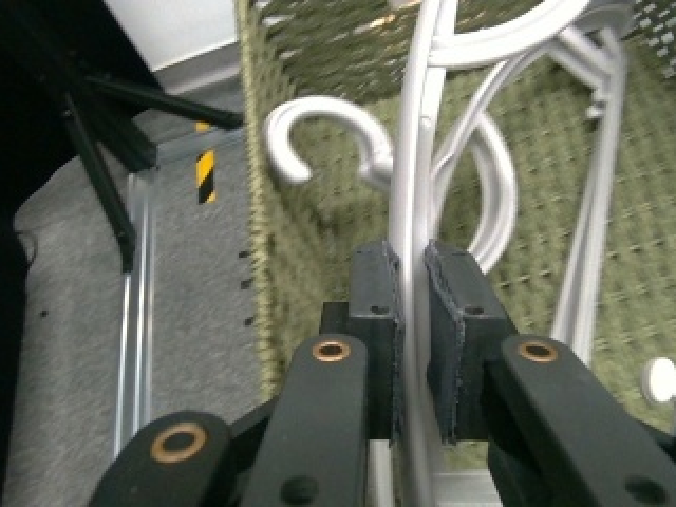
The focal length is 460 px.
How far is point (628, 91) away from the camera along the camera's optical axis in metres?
0.30

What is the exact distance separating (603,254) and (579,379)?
224 mm

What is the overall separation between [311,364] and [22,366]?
1.27m

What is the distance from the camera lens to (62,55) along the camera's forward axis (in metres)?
1.02

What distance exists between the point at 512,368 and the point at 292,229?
17.0 cm

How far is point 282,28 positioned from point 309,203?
0.12 meters

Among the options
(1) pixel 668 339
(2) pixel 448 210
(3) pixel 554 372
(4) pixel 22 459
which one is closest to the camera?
(3) pixel 554 372

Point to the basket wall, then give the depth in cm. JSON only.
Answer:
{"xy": [273, 243], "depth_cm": 18.5}

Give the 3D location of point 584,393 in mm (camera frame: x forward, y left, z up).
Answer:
(61, -34, -19)

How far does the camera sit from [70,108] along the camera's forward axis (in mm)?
1090

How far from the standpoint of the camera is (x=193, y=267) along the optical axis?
3.654 feet

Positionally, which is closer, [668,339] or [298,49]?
[668,339]

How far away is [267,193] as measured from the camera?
0.641 ft

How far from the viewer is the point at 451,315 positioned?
0.08 metres

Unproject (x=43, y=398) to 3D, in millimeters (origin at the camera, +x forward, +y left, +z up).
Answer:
(1034, 645, -318)

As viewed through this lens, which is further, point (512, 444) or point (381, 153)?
point (381, 153)

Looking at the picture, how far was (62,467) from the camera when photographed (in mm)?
941

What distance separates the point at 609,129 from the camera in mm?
280
